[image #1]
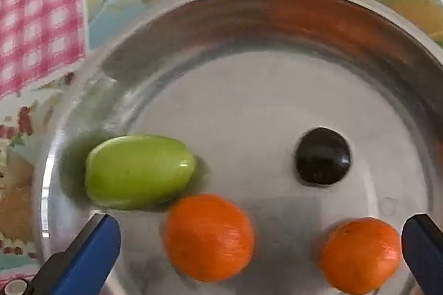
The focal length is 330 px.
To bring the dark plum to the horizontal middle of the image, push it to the left.
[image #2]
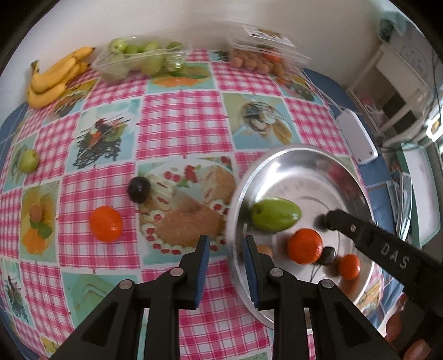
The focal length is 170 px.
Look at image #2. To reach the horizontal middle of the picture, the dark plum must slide right.
